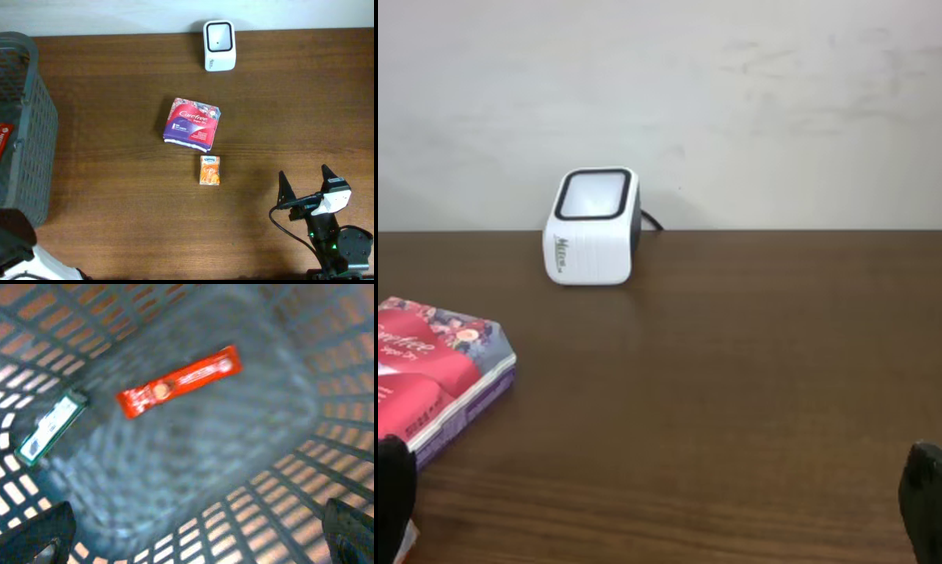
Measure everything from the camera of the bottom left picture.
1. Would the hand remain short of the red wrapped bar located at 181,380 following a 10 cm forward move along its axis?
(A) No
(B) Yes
B
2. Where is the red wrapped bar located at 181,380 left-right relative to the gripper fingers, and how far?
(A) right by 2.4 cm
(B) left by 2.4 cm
B
